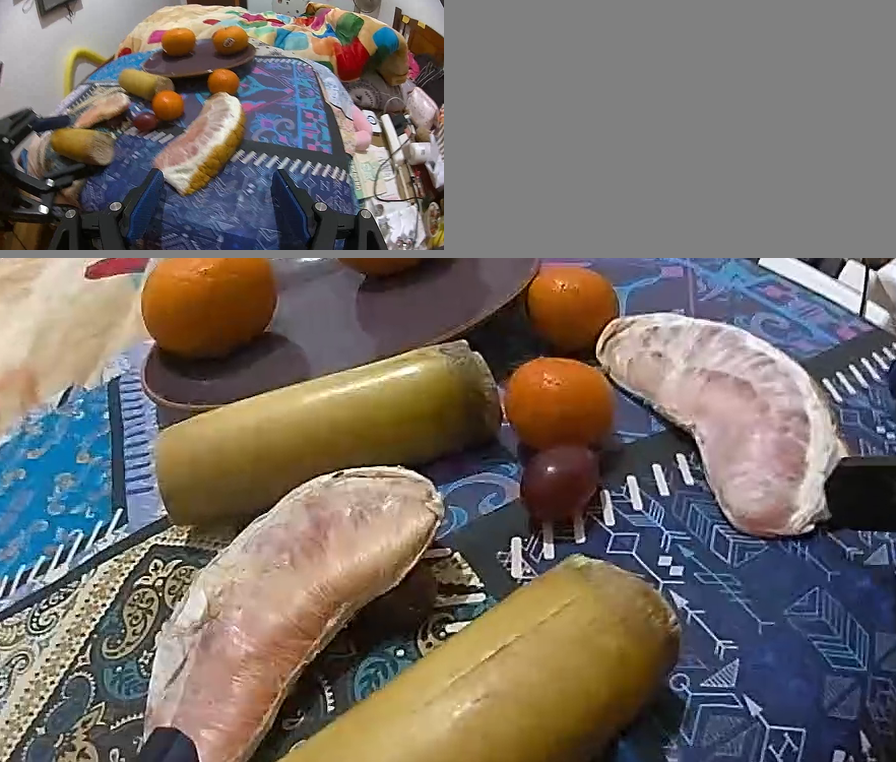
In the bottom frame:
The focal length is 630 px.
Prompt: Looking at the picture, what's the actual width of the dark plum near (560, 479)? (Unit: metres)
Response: 0.021 m.

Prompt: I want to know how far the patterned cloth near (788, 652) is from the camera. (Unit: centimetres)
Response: 12.3 cm.

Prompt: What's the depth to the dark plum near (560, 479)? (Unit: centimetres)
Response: 16.2 cm.

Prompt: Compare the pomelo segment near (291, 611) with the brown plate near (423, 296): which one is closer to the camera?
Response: The pomelo segment.

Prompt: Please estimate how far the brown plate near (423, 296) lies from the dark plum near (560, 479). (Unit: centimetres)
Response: 16.2 cm.

